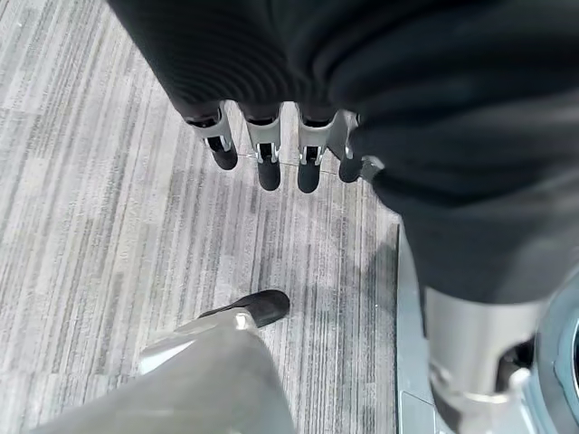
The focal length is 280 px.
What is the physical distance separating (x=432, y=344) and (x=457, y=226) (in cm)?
4.3

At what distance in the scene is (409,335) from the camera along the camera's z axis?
1.818ft

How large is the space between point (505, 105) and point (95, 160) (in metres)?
0.661

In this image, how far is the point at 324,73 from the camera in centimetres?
6.1

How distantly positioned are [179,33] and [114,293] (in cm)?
56.3

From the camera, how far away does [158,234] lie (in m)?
0.538

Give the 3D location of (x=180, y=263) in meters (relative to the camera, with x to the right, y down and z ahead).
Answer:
(-0.223, 0.056, 0.536)

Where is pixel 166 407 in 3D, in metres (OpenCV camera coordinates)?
(-0.078, 0.104, 0.168)

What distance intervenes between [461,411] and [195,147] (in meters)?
0.602

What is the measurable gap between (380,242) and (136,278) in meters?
0.503

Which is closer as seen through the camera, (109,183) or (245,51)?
(245,51)

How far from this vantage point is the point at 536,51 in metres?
0.040

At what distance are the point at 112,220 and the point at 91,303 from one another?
15.4 cm

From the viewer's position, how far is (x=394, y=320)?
23.85 inches

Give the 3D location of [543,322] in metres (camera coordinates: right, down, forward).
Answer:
(0.315, 0.113, 0.361)

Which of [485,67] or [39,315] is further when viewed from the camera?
[39,315]

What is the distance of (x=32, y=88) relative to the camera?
535mm

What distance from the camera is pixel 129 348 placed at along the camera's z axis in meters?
0.504

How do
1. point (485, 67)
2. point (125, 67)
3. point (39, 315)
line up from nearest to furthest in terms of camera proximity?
point (485, 67) < point (39, 315) < point (125, 67)

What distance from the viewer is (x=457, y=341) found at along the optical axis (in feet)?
0.244

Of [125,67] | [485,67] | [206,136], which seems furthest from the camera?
[125,67]

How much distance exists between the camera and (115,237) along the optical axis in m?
0.524

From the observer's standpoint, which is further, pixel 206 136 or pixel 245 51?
pixel 206 136
